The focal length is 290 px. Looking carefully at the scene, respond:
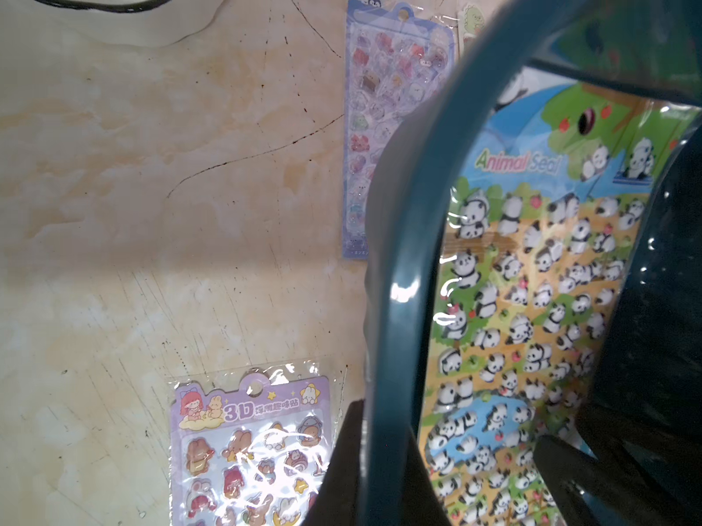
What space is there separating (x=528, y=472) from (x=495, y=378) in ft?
0.181

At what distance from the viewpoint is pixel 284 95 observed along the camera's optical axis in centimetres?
20.7

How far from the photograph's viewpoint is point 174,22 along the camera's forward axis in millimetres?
183

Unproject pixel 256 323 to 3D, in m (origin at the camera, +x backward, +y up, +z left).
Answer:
(-0.196, -0.036, 0.060)

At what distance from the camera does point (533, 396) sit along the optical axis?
0.391 ft

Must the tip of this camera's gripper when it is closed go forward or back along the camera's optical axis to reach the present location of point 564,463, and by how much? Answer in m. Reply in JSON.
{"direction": "forward", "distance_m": 0.021}

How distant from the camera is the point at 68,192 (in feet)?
0.584

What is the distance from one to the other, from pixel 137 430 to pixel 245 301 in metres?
0.087

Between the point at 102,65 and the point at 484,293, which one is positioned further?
the point at 102,65

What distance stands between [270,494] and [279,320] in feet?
0.330

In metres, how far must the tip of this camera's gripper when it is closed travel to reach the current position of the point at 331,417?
0.119

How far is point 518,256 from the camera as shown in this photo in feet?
0.321

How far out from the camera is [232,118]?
7.85 inches

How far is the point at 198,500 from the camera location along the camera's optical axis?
0.183m

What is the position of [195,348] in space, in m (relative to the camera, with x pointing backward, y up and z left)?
(-0.188, -0.048, 0.094)

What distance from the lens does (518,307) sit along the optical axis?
10.5 centimetres

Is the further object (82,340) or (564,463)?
(82,340)

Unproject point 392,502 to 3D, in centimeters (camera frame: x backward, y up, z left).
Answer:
(-6.3, -4.7, -0.9)

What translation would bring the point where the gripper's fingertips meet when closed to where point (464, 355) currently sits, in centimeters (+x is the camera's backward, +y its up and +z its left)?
(-0.7, 1.7, -3.4)

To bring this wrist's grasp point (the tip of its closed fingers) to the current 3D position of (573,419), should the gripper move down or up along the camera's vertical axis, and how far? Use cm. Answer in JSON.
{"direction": "down", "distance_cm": 2.0}

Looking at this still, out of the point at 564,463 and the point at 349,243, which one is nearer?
the point at 564,463

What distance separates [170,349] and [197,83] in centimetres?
15.8

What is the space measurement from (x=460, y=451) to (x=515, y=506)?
0.164ft

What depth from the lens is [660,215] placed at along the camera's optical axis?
0.113m

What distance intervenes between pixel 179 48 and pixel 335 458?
0.238 meters
